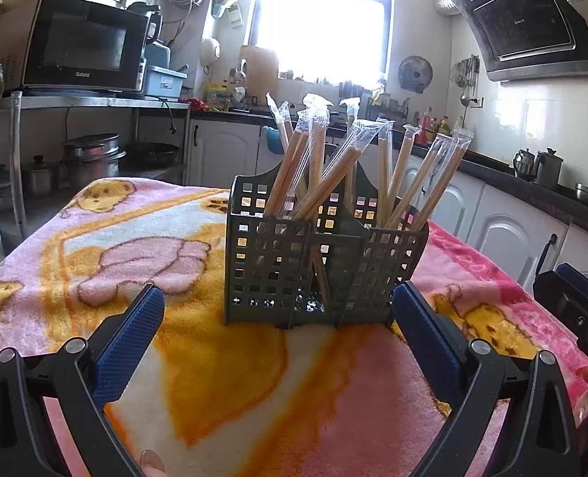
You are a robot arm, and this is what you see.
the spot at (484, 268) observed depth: 0.432 m.
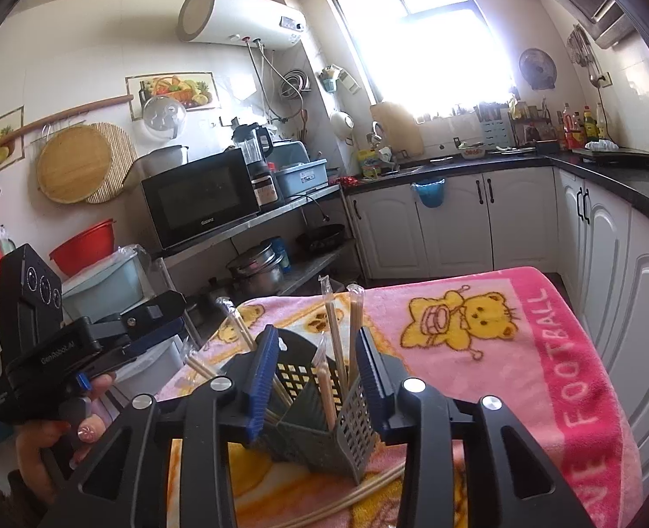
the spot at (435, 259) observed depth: 1.506 m.
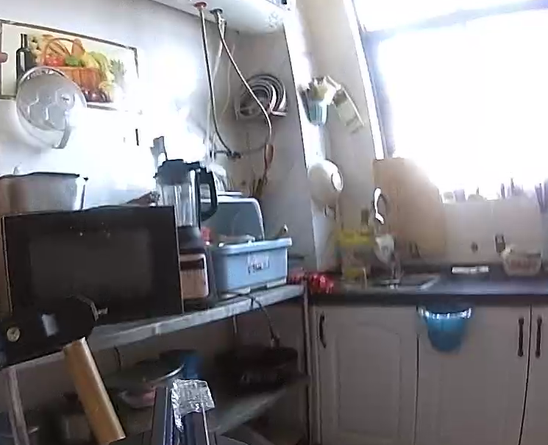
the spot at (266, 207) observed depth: 2.112 m.
